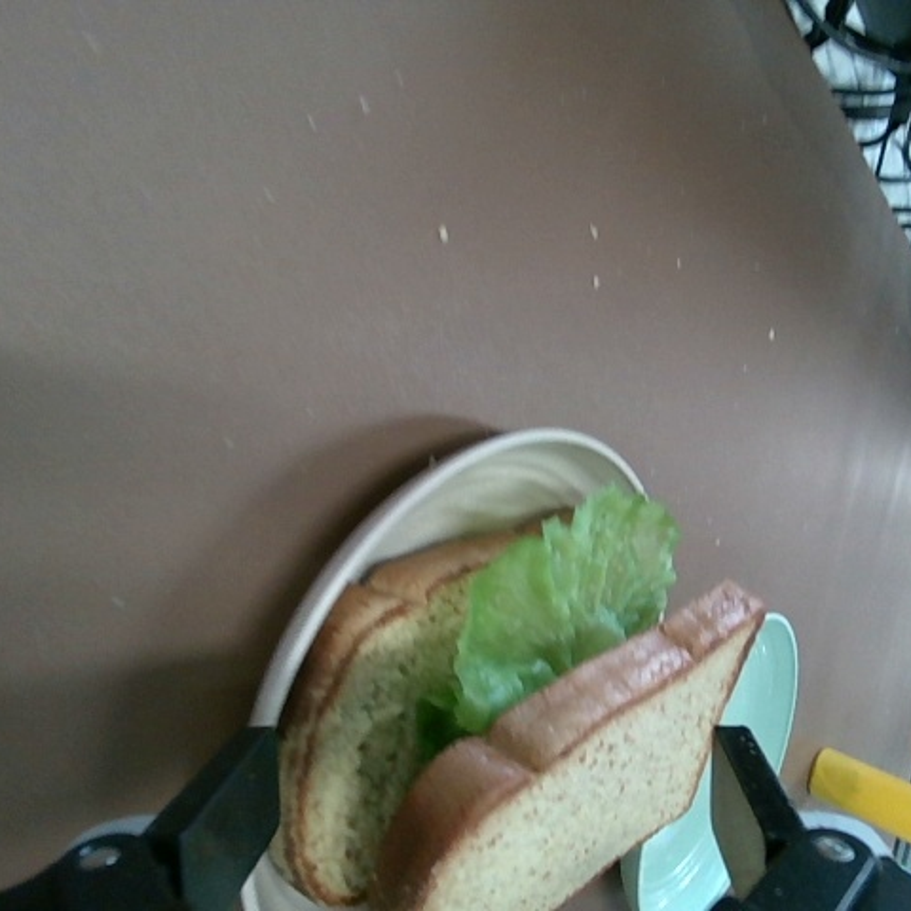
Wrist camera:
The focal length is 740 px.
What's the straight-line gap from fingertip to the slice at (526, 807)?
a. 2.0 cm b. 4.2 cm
a
